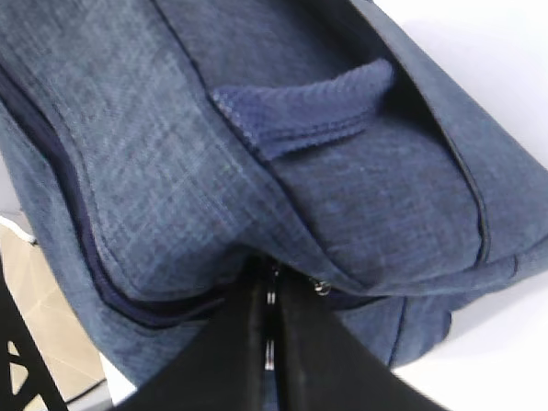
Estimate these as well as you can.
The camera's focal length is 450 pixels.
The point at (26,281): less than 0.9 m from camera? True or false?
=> false
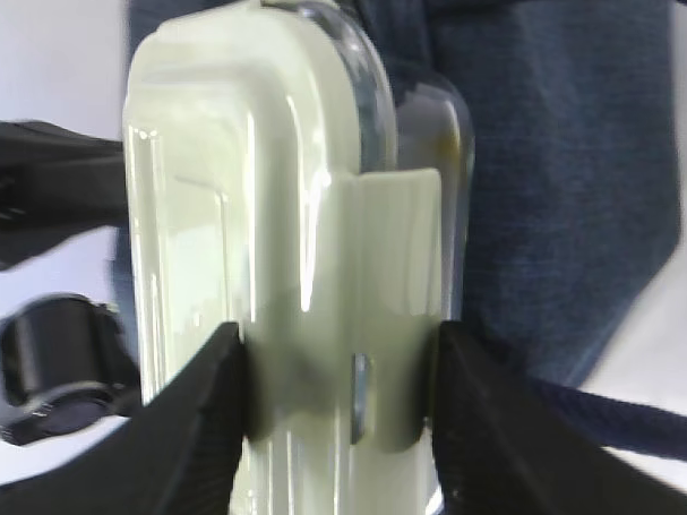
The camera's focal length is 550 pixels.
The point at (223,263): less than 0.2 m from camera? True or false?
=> true
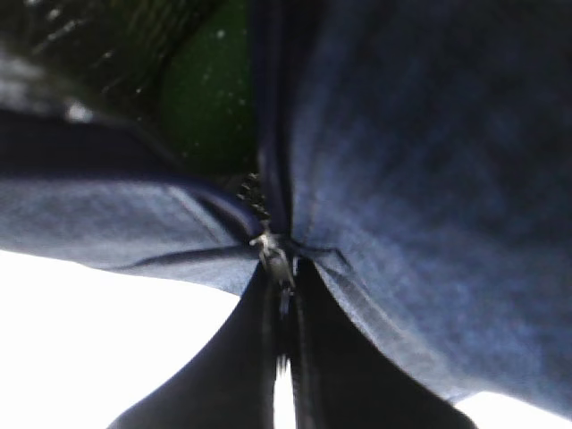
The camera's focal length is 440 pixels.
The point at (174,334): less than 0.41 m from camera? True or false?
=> true
